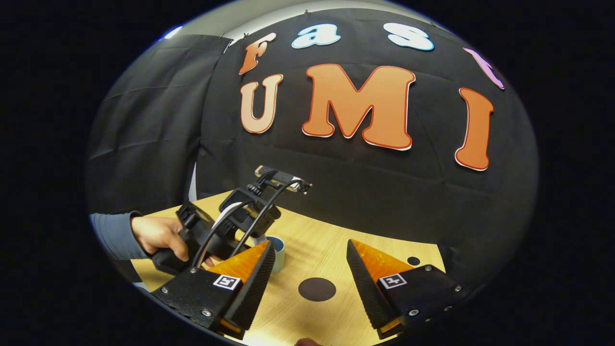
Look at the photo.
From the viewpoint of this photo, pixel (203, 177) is 77.0 centimetres away.
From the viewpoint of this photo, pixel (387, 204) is 46.3 centimetres away.
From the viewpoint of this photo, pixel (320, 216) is 61.8 centimetres away.
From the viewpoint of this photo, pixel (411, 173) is 39.3 centimetres away.
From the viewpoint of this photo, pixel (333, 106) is 43.9 centimetres away.
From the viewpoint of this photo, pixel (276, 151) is 61.7 centimetres away.
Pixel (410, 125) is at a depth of 34.6 centimetres.
